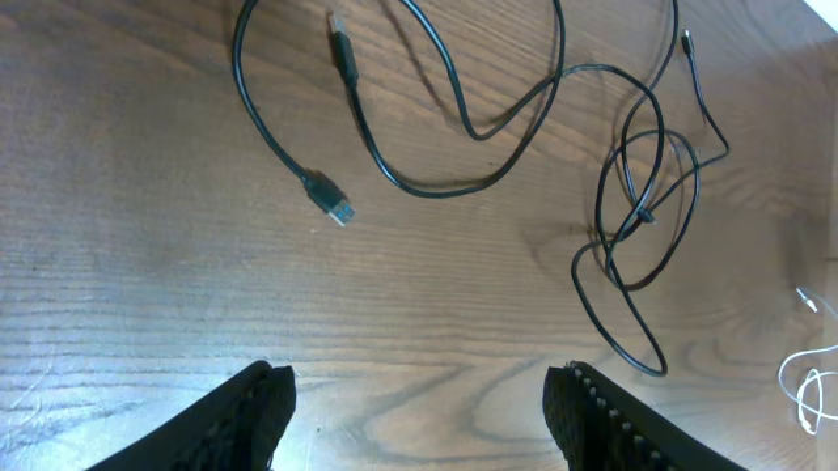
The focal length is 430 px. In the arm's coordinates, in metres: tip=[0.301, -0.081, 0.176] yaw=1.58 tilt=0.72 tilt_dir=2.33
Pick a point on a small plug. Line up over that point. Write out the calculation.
Small plug: at (327, 195)
Spot straight below the gripper: (250, 292)
Gap right in the image ≈ 0.043 m
Gap up in the image ≈ 0.060 m
Image right, in the arm's axes = (cos(yaw), sin(yaw)) = (cos(1.58), sin(1.58)) = (-0.009, 1.000)
Image up, in the arm's axes = (-sin(yaw), cos(yaw)) = (-1.000, -0.009)
Move = gap right × image right + gap up × image up = 0.043 × (-0.009, 1.000) + 0.060 × (-1.000, -0.009) = (-0.060, 0.042) m
Target = tip + move = (0.301, -0.081) + (-0.060, 0.042) = (0.241, -0.039) m
Distance to move = √((-0.060)² + 0.042²) = 0.073 m
Lined up before moving (within 0.02 m)? 0.073 ≥ 0.02, so no
